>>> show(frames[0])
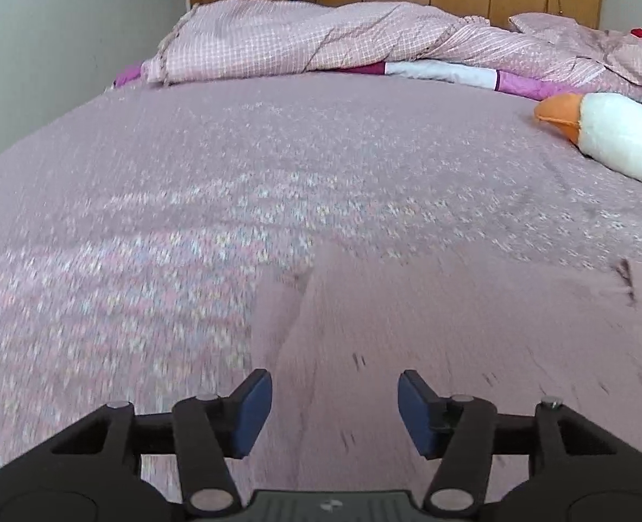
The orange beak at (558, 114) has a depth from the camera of 22 inches.
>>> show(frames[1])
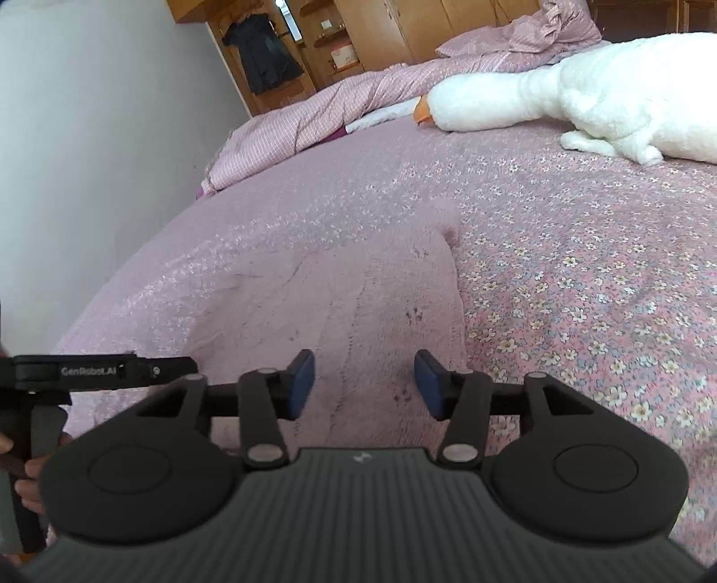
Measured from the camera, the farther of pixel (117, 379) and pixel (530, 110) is pixel (530, 110).
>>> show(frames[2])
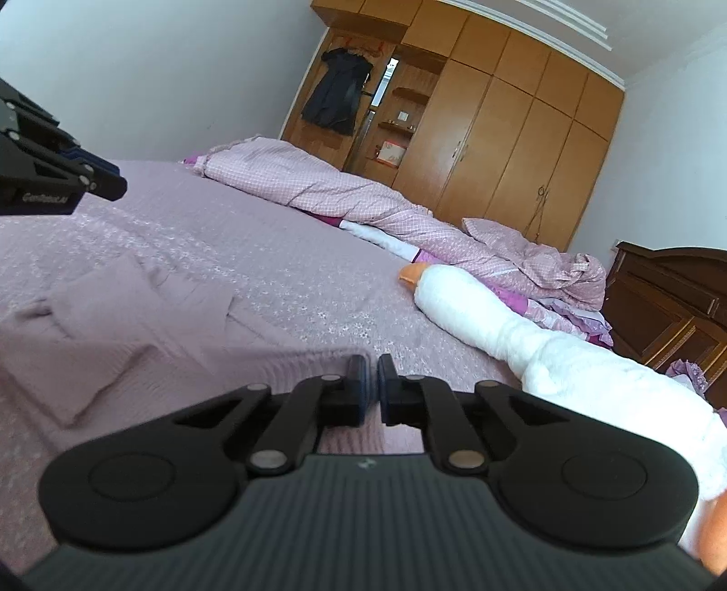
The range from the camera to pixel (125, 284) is 14 inches.
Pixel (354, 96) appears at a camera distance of 119 inches.
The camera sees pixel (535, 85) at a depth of 91 inches.
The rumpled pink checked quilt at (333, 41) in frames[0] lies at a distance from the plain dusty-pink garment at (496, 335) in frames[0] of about 34 inches.
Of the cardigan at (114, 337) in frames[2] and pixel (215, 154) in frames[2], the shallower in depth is the cardigan at (114, 337) in frames[2].
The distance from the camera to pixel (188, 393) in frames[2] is 10 inches.
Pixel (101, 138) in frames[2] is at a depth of 56 inches.
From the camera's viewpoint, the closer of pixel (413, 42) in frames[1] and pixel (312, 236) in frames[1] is pixel (312, 236) in frames[1].
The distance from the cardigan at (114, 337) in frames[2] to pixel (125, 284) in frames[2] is 4 inches.
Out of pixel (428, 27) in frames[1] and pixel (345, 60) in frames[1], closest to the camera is pixel (428, 27) in frames[1].
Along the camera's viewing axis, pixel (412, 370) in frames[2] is 18 inches out.
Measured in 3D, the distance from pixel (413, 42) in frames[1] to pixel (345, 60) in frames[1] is 25 inches.
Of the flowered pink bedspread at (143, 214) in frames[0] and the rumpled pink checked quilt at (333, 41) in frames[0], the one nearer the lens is the flowered pink bedspread.
